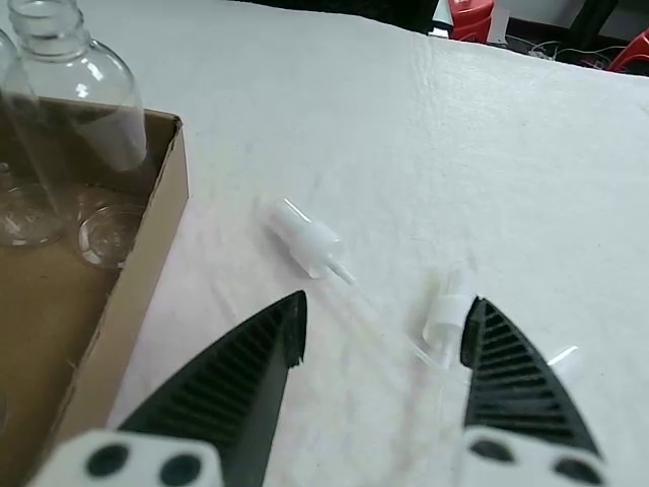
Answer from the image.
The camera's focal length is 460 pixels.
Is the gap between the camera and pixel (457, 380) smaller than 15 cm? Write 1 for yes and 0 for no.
0
